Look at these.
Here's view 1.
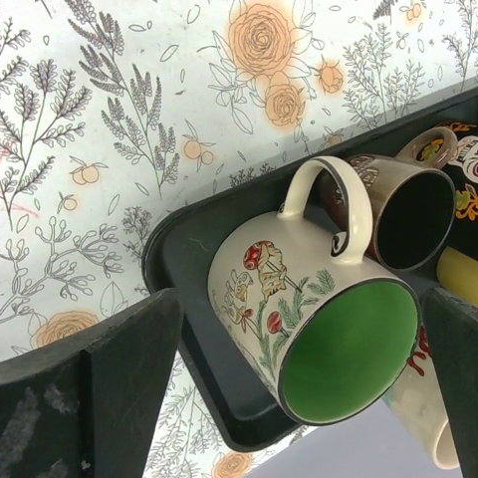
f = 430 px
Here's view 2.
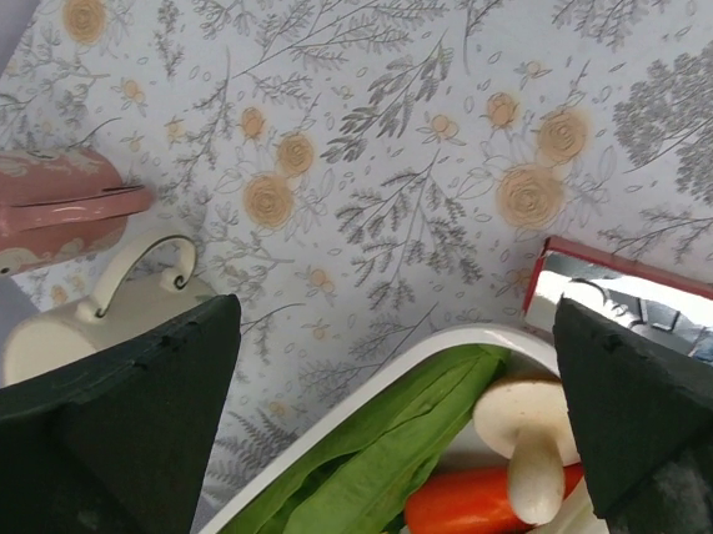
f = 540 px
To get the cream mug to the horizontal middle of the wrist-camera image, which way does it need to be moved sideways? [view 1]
Left
